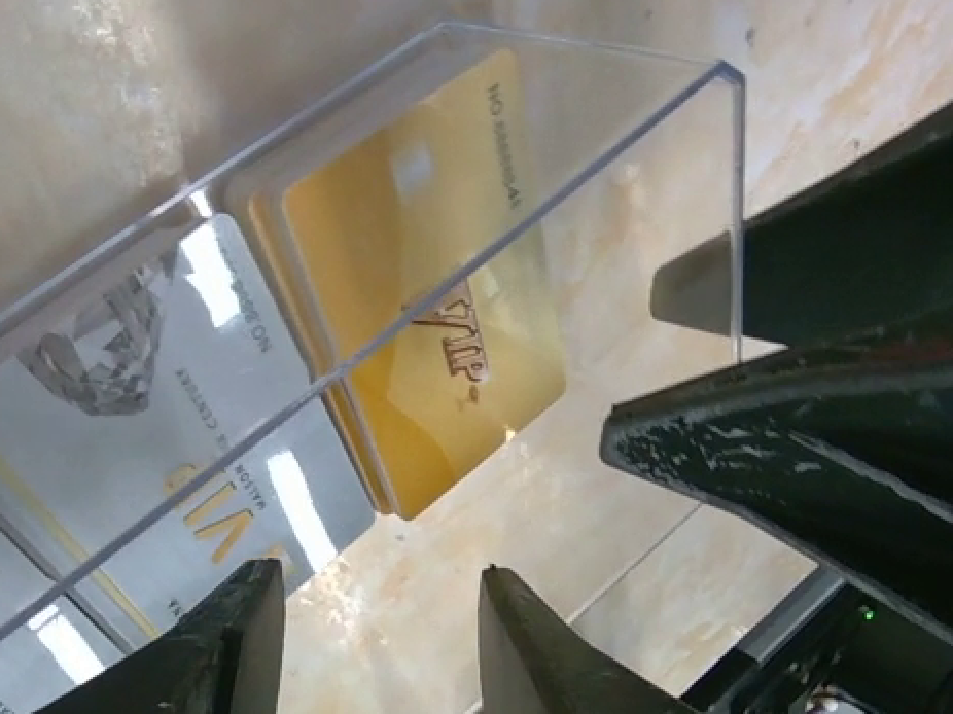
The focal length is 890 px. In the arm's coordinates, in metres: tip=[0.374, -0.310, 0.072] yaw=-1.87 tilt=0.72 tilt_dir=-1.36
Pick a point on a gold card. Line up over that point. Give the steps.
Gold card: pixel (381, 223)
Going straight down, the gripper lands at: (244, 483)
Offset right in the image ≈ 0.026 m
Offset up in the image ≈ 0.050 m
Image right, in the arm's axes = (cos(yaw), sin(yaw)) = (cos(-1.87), sin(-1.87)) = (-0.295, -0.956)
Image up, in the arm's axes = (-sin(yaw), cos(yaw)) = (0.956, -0.295)
Move = offset right × image right + offset up × image up = 0.026 × (-0.295, -0.956) + 0.050 × (0.956, -0.295) = (0.040, -0.040) m
New position = tip + move = (0.374, -0.310) + (0.040, -0.040) = (0.414, -0.350) m
Length of the move = √(0.040² + (-0.040)²) = 0.057 m
Lined up before moving (within 0.02 m)? 0.057 ≥ 0.02, so no
